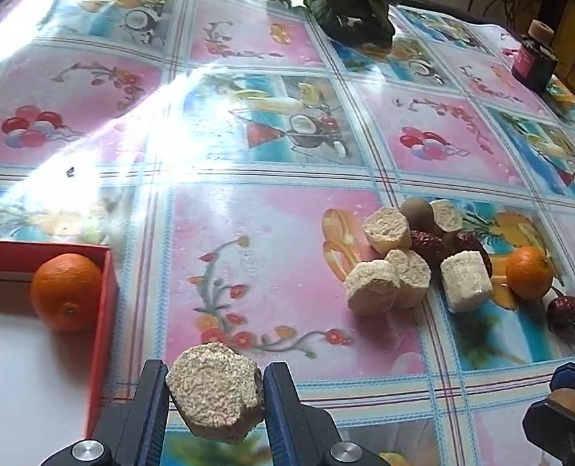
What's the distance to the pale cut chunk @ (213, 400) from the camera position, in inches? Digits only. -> 4.0
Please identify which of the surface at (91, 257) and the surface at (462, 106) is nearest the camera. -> surface at (91, 257)
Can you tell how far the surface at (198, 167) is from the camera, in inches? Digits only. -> 10.1
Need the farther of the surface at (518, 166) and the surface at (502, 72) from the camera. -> surface at (502, 72)
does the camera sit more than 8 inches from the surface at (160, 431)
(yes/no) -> No.
